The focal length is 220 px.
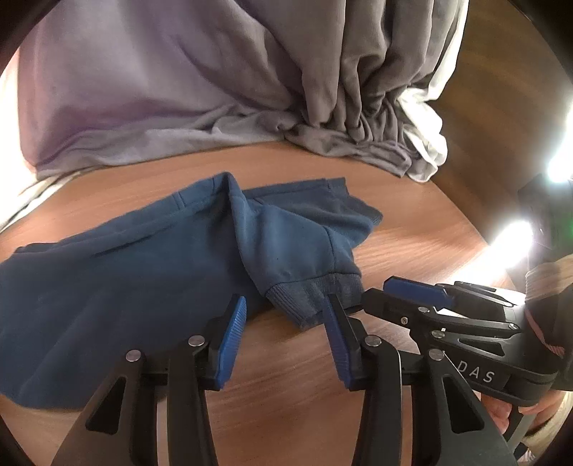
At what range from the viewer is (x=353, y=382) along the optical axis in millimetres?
62

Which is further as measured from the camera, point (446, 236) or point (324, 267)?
point (446, 236)

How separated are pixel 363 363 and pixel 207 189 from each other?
18.2 cm

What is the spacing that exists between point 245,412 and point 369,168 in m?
0.39

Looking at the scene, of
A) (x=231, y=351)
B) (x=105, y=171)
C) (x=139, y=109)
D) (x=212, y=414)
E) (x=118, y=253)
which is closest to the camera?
(x=231, y=351)

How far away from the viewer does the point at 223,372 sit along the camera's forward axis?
68mm

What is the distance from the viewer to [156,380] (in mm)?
60

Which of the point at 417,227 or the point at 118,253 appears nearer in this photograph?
the point at 118,253

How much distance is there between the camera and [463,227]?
1.008 ft

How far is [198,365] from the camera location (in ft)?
0.22

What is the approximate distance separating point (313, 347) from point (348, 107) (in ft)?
1.12

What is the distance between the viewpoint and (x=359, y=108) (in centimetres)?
29.0

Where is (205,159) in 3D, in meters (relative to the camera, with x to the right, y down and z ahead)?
(-0.117, -0.124, 0.299)

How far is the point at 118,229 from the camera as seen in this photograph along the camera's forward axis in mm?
163

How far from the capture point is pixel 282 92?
0.30 m

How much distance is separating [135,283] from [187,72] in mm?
313

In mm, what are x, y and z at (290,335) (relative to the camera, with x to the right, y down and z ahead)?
(5, 70, 158)

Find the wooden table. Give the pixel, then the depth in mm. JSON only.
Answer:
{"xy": [286, 376], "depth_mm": 137}
